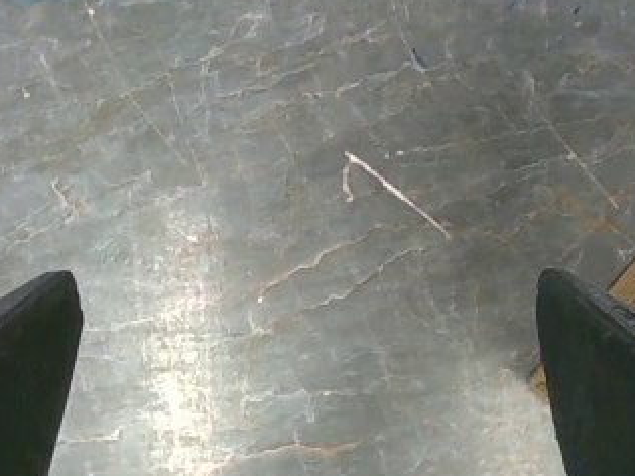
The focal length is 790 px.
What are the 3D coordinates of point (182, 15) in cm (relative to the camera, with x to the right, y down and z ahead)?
(-6.9, -11.5, 39.7)

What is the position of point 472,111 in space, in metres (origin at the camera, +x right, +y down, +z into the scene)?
(0.080, -0.065, 0.404)

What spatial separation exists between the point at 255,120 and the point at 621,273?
0.207 m

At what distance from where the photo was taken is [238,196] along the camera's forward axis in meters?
0.404

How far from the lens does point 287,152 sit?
403 mm

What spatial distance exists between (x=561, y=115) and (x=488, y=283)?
9.5cm

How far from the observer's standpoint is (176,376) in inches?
16.13

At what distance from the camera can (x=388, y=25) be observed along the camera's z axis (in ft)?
1.313

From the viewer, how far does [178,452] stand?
1.353ft

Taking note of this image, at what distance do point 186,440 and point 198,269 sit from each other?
88 millimetres

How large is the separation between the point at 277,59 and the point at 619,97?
0.589 ft

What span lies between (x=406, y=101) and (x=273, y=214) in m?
0.090

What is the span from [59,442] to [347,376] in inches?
5.98

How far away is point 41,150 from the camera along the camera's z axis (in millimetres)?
400

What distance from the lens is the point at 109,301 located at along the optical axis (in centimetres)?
40.6

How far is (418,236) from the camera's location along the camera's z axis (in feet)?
1.338

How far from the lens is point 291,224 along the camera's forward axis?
0.406 m

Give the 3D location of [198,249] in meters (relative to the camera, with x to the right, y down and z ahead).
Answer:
(-0.061, 0.005, 0.406)
